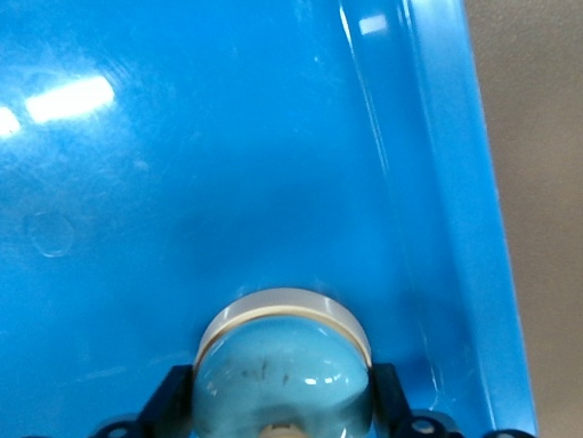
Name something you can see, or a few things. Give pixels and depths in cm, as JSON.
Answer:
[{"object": "bell", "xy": [282, 386], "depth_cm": 12.3}]

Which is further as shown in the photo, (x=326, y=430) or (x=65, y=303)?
(x=65, y=303)

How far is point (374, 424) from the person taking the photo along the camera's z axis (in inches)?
5.61

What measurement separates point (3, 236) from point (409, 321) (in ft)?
0.47

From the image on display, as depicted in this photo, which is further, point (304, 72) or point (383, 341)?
point (383, 341)

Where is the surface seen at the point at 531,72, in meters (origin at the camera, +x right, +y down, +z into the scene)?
(0.074, -0.045, 0.133)

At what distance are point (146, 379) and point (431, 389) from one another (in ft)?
0.35

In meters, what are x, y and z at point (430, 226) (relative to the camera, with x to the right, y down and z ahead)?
(0.040, 0.002, 0.125)

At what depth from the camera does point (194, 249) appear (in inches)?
5.95

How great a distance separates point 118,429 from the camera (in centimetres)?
11.4

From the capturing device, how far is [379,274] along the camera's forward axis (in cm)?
14.8

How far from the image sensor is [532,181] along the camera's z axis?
0.14m

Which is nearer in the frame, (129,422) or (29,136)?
(129,422)

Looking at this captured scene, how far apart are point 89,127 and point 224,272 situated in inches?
2.49

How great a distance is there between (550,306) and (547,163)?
52 millimetres

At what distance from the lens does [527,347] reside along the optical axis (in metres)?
0.16

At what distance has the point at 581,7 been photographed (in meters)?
0.13

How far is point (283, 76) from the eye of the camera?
0.13 metres
